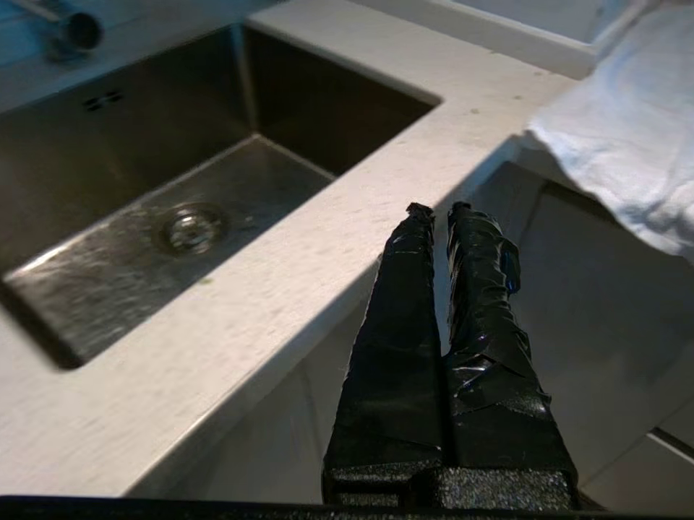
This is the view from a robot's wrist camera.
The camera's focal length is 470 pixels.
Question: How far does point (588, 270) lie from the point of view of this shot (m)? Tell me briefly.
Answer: Point (588, 270) lies at roughly 0.610 metres from the camera.

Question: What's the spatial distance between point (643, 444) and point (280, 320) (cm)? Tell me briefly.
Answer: Taking depth into account, point (643, 444) and point (280, 320) are 69.7 centimetres apart.

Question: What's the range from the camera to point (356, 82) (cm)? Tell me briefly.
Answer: From where the picture was taken, point (356, 82) is about 67.9 centimetres away.

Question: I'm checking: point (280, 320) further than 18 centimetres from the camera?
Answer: yes

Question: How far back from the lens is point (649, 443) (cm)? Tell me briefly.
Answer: Point (649, 443) lies at roughly 72.1 centimetres from the camera.

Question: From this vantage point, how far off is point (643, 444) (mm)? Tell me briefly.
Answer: The camera is separated from point (643, 444) by 731 millimetres.

